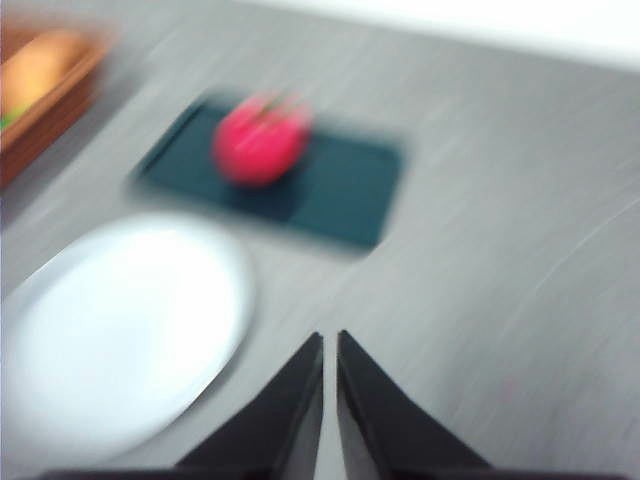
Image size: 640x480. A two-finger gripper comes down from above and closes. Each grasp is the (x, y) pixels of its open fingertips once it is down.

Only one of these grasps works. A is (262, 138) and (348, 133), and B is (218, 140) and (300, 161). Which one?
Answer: B

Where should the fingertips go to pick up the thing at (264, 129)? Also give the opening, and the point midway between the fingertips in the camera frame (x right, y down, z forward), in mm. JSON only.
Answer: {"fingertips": [[217, 145], [307, 140]], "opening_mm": 90, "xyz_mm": [-65, -96, 451]}

